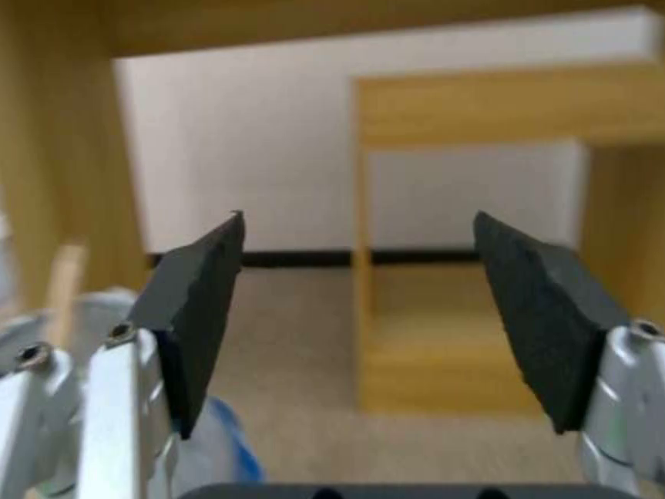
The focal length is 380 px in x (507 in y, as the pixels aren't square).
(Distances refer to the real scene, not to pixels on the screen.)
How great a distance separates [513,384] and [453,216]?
0.632 meters

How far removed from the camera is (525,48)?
110.1cm

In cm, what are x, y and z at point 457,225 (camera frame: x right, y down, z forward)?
(42.1, -6.1, 125.2)

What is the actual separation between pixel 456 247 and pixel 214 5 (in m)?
0.914

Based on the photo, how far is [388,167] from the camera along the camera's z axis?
4.045ft

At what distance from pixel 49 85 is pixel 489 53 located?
3.734 ft

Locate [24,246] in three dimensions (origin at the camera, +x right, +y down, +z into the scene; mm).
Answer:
(-592, -5, 710)

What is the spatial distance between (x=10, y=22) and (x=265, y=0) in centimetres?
49.9

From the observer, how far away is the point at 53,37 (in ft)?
2.515

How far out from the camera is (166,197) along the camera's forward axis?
1.346 metres

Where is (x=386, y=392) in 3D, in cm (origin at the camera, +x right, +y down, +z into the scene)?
(10.1, 19.8, 69.6)

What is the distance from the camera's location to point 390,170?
1234 mm

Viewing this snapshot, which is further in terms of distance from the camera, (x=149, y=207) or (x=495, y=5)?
(x=149, y=207)

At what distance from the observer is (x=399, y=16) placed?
85.9 cm

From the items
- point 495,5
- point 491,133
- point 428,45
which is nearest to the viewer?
point 491,133

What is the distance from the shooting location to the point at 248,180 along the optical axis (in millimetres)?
1294

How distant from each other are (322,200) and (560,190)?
2.534 ft

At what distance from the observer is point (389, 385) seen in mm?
693

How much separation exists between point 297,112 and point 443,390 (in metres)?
0.821

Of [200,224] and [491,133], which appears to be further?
[200,224]

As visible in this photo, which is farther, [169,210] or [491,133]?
[169,210]

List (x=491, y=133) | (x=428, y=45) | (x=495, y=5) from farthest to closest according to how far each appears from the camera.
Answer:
(x=428, y=45), (x=495, y=5), (x=491, y=133)

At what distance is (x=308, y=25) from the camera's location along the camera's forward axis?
88.9 cm
